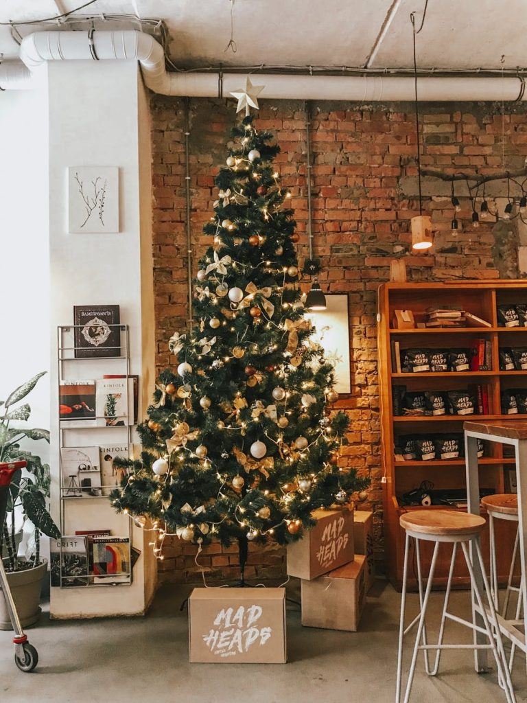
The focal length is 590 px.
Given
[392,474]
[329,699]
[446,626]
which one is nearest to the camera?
[329,699]

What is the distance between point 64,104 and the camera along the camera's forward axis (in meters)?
3.56

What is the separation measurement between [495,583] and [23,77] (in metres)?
4.00

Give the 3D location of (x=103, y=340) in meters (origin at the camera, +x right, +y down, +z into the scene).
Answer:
(-0.94, -0.07, 3.48)

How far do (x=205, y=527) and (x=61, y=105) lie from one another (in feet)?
8.56

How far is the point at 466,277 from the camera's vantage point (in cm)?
428

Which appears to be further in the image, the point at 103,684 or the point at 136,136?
the point at 136,136

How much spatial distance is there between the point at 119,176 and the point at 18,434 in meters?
1.75

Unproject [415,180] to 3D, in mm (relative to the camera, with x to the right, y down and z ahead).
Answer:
(1111, -1251, 4320)

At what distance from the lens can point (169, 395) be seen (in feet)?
10.4

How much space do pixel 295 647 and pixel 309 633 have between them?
0.18 metres

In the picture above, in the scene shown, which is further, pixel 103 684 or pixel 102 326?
pixel 102 326

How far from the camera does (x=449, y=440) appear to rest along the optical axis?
3961 mm

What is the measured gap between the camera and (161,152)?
163 inches

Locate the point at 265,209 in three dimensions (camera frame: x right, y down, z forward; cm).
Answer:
(1, -78, 323)

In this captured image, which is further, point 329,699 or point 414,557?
point 414,557

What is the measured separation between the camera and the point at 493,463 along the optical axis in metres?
3.94

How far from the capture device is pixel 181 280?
4113mm

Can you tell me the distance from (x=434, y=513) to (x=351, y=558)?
1.13 meters

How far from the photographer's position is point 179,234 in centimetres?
413

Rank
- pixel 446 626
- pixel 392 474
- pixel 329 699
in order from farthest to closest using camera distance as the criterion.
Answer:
pixel 392 474, pixel 446 626, pixel 329 699

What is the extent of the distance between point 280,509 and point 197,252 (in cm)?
193

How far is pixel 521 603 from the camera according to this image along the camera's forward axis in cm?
284
